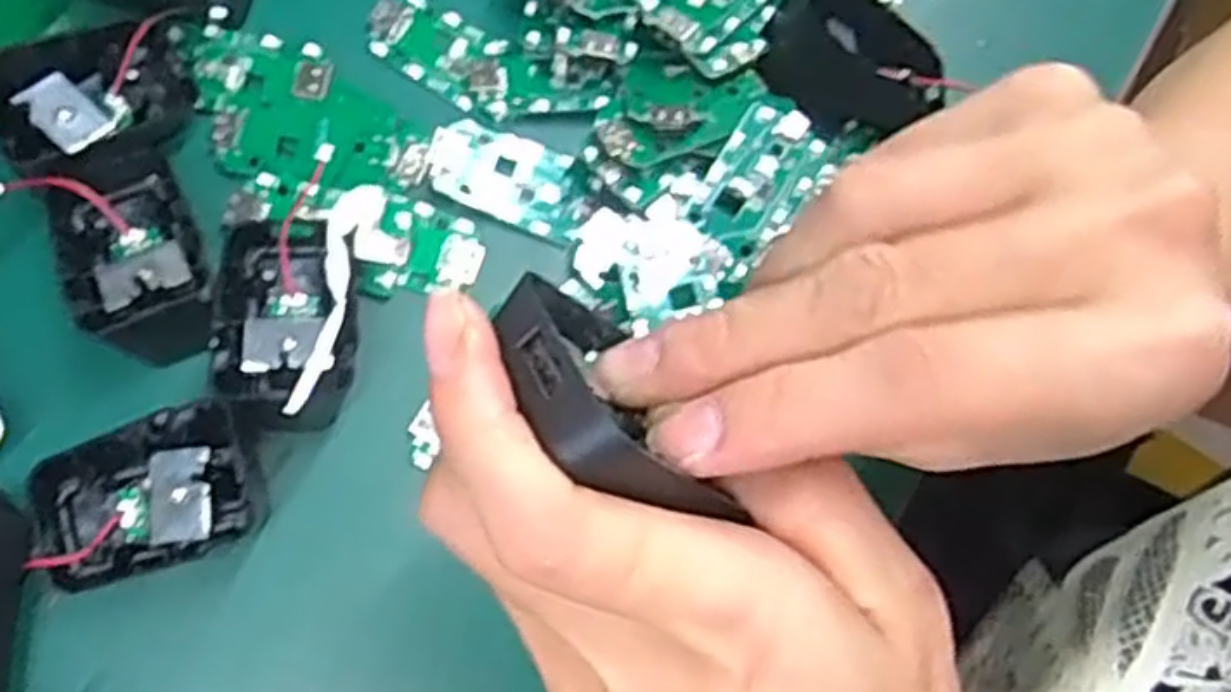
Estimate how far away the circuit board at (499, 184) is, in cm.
38.7
